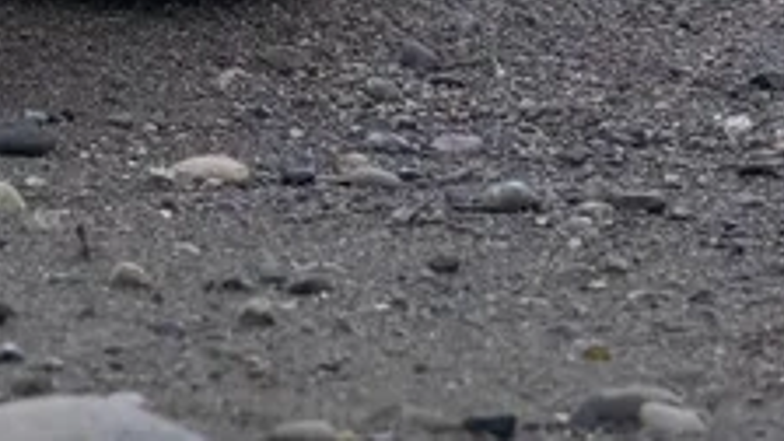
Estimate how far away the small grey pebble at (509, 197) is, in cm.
932.0
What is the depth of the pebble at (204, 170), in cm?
950.8
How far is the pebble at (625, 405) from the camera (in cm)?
762.9
